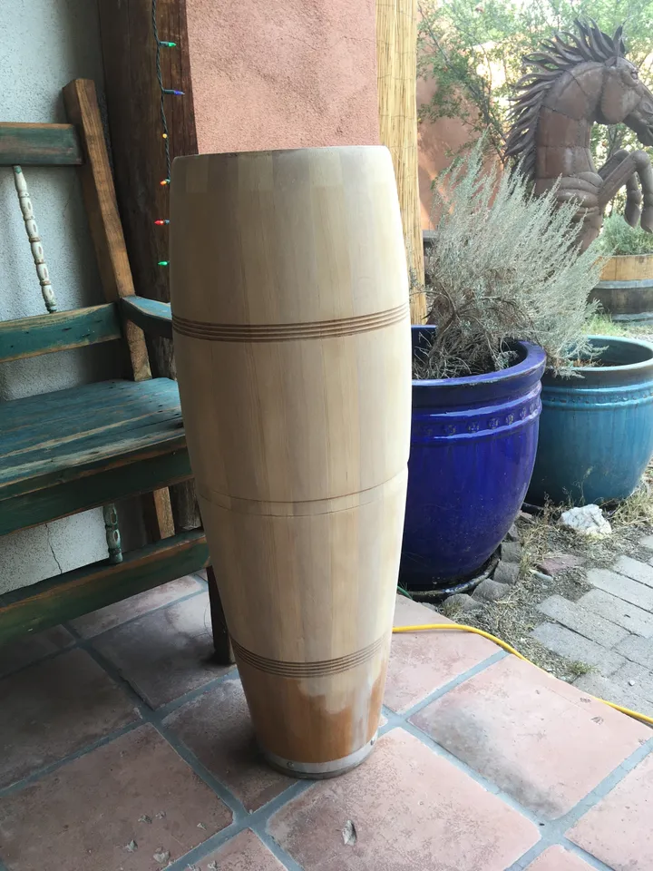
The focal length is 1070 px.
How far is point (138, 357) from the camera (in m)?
1.770
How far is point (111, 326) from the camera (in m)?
1.759
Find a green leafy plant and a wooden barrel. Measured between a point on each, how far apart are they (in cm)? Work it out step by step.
Green leafy plant: pixel (504, 275), depth ~ 203.2 cm
Wooden barrel: pixel (297, 427), depth ~ 124.7 cm
Offset in the image plane ~ 47.6 cm
Depth offset = 203.2 - 124.7 = 78.5 cm
Straight-line distance = sqrt(offset in the image plane**2 + depth offset**2) = sqrt(47.6**2 + 78.5**2) = 91.8 cm
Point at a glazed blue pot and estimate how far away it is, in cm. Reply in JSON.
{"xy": [468, 466], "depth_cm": 190.5}
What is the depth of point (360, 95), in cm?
199.6
